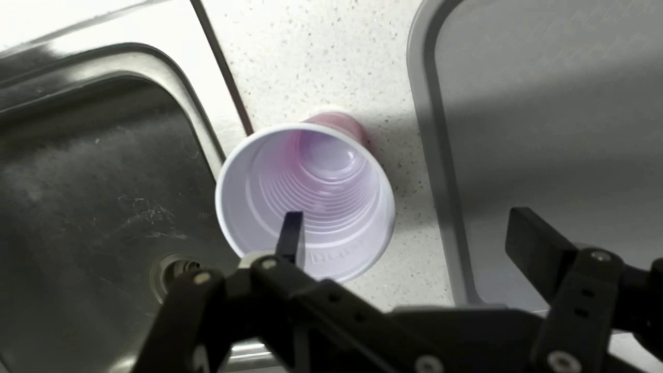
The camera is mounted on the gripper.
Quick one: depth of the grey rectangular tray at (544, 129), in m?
The camera sees the grey rectangular tray at (544, 129) at a depth of 0.275 metres.

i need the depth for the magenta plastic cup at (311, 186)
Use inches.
From the viewpoint of this photo, the magenta plastic cup at (311, 186) is 11.5 inches away.

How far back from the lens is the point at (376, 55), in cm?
The depth of the point at (376, 55) is 27.2 centimetres.

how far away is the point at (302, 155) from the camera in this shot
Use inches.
The range from the camera to the point at (302, 155) is 11.8 inches.

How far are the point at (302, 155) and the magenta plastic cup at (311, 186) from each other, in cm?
From the point at (302, 155) to the magenta plastic cup at (311, 186) it is 2.7 centimetres.

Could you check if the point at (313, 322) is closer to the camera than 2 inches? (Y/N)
N.

